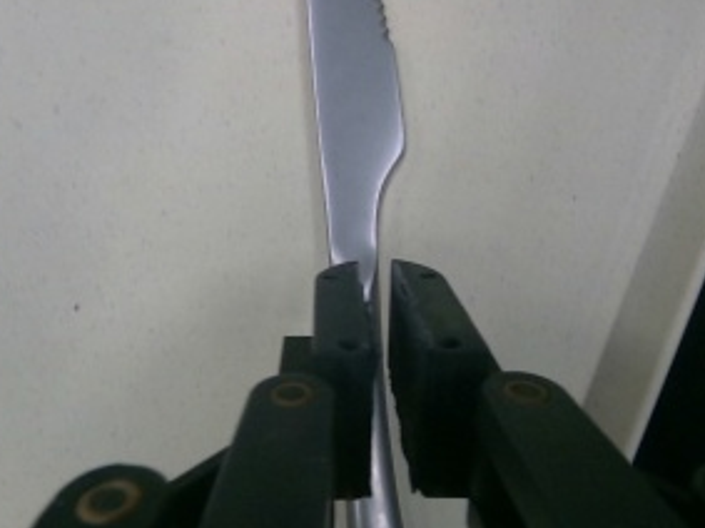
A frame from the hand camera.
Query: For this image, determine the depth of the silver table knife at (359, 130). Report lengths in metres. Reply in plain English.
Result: From the lens, the silver table knife at (359, 130) is about 0.134 metres away.
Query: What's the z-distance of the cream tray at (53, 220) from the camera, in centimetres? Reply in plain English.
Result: The camera sees the cream tray at (53, 220) at a depth of 13.0 centimetres.
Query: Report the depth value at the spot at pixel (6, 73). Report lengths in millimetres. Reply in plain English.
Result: In this image, the depth of the spot at pixel (6, 73) is roughly 128 millimetres.
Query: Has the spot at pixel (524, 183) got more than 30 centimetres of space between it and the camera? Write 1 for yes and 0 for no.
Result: 0
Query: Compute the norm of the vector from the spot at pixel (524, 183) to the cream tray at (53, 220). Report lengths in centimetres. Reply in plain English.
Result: Measured point to point, the spot at pixel (524, 183) and the cream tray at (53, 220) are 11.8 centimetres apart.
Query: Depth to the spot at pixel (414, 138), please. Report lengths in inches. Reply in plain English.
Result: From the viewpoint of this photo, the spot at pixel (414, 138) is 5.4 inches away.
